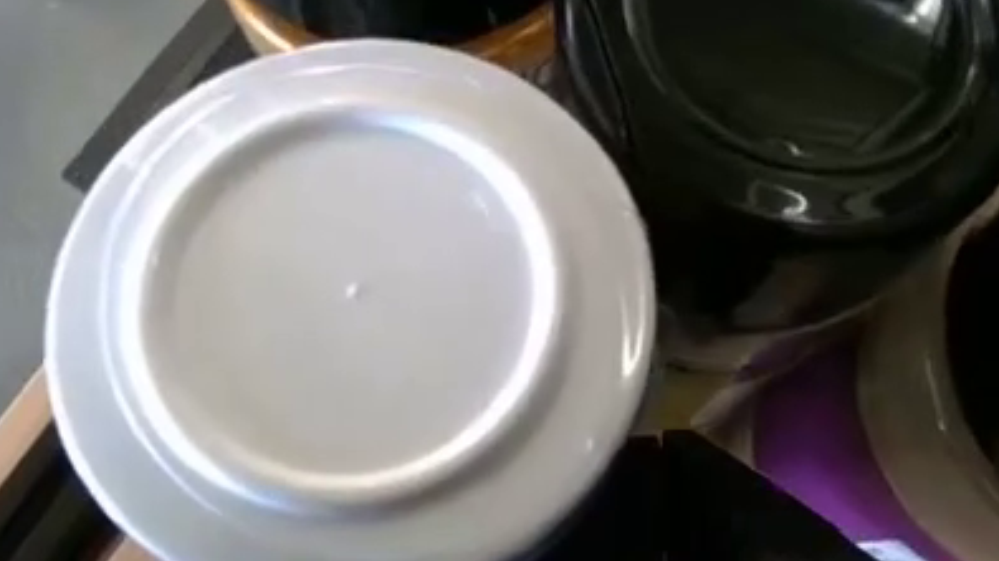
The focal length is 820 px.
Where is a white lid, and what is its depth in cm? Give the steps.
Location: (352, 307)
Opposite edges: (49, 324), (653, 324)
Apparent size = 653 − 49 = 604 px
Actual size ≈ 4.9 cm
Depth = focal length × actual size ÷ apparent size = 820 × 4.9 ÷ 604 = 6.7 cm
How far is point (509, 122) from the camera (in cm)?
6.9
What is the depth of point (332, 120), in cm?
6.8
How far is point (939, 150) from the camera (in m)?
0.071
